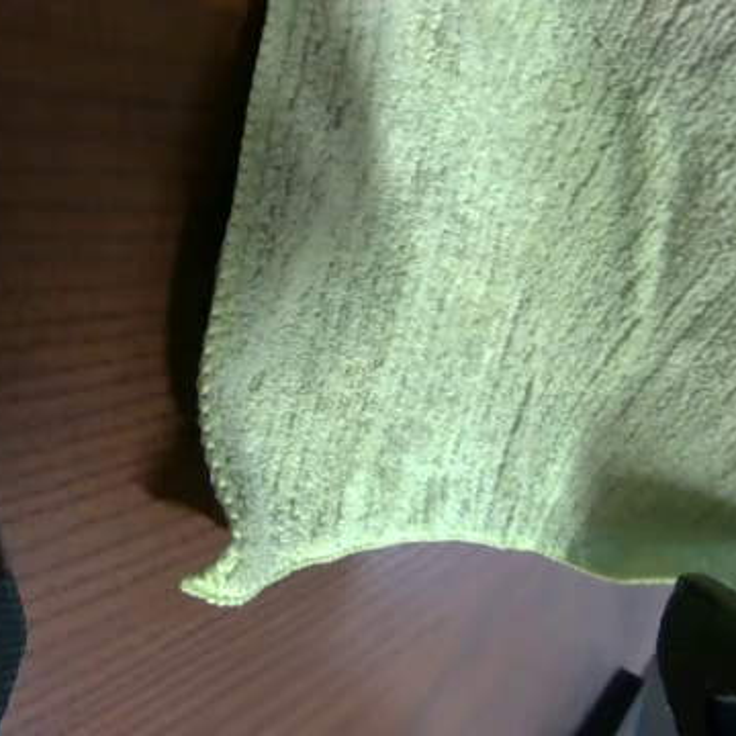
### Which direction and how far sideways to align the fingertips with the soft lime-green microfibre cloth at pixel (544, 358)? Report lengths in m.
right by 0.067

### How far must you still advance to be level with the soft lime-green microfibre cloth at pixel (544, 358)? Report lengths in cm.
11.8

